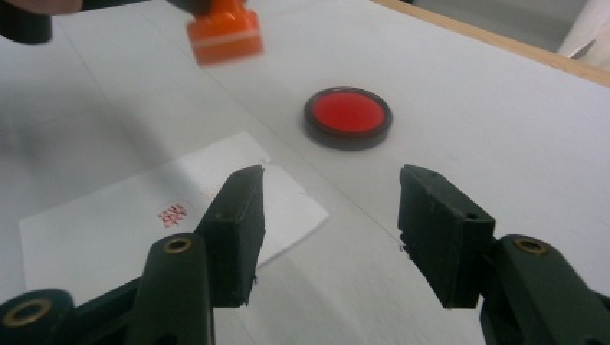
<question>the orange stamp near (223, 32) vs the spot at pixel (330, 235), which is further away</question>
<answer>The spot at pixel (330, 235)</answer>
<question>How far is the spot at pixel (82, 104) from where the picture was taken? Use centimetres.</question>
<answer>Approximately 26 cm</answer>
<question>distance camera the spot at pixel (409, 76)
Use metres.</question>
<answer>Approximately 0.31 m</answer>
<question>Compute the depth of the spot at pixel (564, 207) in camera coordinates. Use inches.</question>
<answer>Approximately 8 in</answer>
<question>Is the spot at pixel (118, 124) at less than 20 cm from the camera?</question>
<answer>Nope</answer>
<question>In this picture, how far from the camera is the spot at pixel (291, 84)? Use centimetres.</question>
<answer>Approximately 29 cm</answer>
